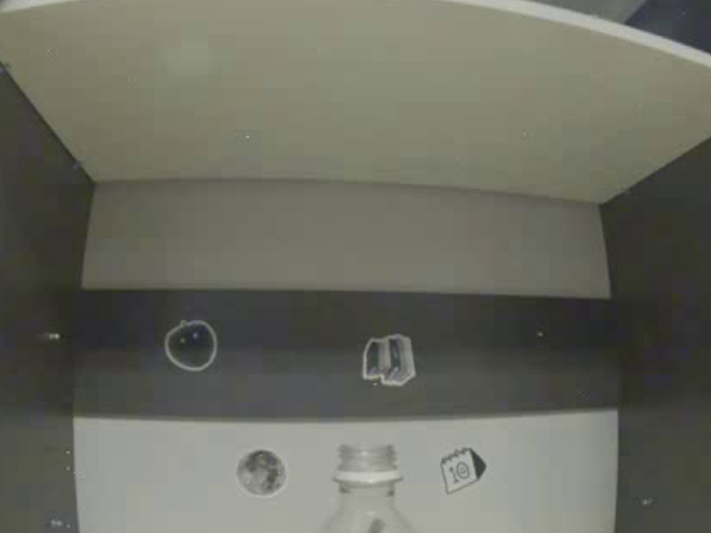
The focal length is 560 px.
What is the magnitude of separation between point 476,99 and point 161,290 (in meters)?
0.300

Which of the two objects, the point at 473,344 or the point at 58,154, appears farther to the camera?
the point at 473,344

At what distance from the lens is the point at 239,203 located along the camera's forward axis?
47.1cm

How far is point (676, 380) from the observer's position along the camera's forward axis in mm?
395

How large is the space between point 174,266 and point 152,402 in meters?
0.131

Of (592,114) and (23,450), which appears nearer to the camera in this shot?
(23,450)

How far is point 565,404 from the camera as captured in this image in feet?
1.525

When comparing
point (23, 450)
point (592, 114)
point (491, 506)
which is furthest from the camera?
point (491, 506)

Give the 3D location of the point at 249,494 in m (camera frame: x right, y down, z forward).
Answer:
(-0.087, 0.209, 0.402)

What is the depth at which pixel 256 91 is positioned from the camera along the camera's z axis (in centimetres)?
35.0

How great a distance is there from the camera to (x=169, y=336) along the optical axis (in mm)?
428

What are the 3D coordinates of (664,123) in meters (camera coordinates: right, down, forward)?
(0.236, -0.134, 0.363)

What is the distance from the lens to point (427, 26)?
0.290 metres

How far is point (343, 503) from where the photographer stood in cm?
21.8

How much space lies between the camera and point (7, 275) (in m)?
0.292

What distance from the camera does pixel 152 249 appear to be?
0.447 meters

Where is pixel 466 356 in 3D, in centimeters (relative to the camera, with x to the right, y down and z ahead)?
(9.7, 8.8, 46.4)

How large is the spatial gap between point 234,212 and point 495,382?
286mm

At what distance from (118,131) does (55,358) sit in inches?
7.99

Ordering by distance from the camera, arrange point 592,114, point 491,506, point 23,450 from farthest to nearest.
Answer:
point 491,506
point 592,114
point 23,450

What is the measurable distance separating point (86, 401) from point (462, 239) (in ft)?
1.204

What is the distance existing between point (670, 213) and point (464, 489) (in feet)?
1.086

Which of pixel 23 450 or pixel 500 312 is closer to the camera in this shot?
pixel 23 450
